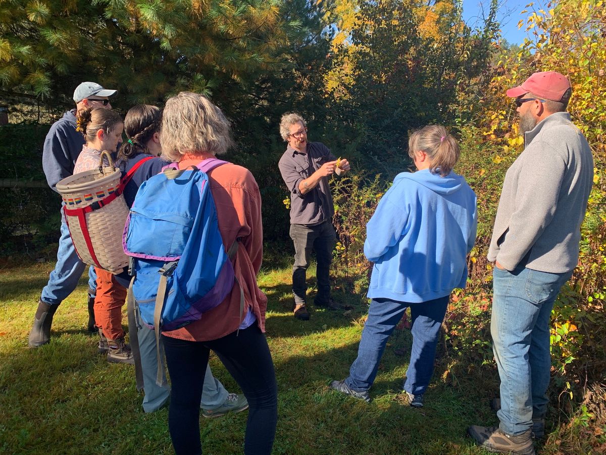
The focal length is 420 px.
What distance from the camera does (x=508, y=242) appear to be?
87.7 inches

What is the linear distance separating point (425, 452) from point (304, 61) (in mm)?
6009

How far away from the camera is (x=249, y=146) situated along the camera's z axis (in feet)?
21.2

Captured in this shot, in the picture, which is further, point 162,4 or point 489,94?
point 489,94

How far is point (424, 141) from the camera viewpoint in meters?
2.56

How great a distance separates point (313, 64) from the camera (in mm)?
7023

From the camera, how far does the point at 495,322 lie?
7.98ft

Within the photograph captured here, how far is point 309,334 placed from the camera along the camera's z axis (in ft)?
13.3

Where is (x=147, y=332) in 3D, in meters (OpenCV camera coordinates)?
(-0.99, 0.67, 2.70)

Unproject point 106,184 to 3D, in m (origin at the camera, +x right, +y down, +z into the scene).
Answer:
(-1.10, -0.24, 2.38)

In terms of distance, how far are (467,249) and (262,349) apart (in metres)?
1.55

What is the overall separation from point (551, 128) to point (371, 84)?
5.21 m

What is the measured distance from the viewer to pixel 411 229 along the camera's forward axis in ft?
8.37

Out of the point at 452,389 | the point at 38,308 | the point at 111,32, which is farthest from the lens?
the point at 111,32

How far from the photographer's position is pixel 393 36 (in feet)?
23.3

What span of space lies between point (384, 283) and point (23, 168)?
6215 mm

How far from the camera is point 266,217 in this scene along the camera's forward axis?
6613 millimetres

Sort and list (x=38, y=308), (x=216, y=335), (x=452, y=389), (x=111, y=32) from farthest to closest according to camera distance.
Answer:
(x=111, y=32)
(x=38, y=308)
(x=452, y=389)
(x=216, y=335)

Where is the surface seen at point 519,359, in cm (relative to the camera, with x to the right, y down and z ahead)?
(120, 73, 234)

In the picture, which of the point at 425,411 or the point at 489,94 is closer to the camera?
the point at 425,411

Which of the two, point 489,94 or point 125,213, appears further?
point 489,94

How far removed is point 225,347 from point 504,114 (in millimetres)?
3890

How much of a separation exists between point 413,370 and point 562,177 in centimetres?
152
